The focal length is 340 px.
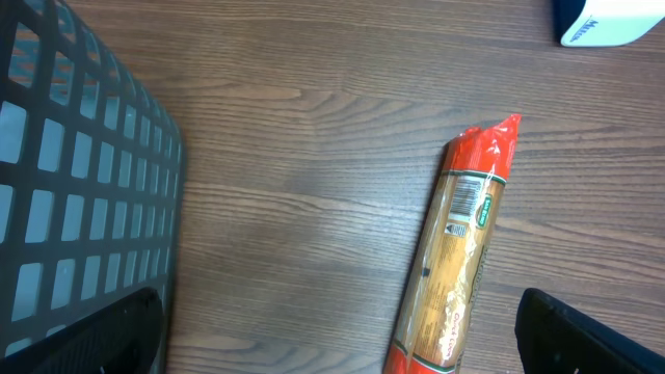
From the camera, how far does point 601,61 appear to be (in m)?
0.393

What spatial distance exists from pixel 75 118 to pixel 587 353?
0.778 ft

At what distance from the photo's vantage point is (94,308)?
8.25 inches

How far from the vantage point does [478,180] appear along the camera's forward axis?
12.51 inches

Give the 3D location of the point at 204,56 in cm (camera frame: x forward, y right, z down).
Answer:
(39.6, -15.3, -15.6)

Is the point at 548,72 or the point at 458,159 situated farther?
the point at 548,72

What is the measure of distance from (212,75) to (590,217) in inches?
17.98

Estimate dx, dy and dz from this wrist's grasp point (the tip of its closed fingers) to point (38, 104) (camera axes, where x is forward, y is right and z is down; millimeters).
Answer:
(64, -140, -74)

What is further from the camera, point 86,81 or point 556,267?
point 556,267

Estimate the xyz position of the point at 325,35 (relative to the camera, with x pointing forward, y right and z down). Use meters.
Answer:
(0.399, -0.009, -0.181)

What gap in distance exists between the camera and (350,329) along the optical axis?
1.163ft

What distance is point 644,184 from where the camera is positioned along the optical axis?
373mm

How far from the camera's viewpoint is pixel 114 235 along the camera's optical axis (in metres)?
0.229

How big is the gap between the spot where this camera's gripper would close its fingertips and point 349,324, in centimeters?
28.3

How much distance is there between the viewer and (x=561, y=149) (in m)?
0.379

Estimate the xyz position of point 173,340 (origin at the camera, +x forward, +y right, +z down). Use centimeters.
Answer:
(35.6, -17.1, 16.2)

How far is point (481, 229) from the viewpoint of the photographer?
31.5cm

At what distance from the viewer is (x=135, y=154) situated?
251 mm

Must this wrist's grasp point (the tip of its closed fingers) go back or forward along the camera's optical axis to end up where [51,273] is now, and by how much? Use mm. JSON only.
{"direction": "forward", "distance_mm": 78}

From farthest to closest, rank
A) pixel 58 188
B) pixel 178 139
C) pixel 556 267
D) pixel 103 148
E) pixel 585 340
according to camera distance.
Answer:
pixel 556 267 > pixel 178 139 > pixel 103 148 > pixel 58 188 > pixel 585 340

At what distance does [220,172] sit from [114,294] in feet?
0.568

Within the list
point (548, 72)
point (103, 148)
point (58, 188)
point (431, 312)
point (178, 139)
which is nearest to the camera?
point (58, 188)

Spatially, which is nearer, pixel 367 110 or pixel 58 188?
pixel 58 188

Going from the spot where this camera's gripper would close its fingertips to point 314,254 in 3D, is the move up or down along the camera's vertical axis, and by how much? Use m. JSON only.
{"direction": "down", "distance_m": 0.037}

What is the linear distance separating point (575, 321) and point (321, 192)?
310mm

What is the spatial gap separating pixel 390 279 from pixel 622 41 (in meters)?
0.379

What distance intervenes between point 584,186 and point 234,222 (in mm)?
391
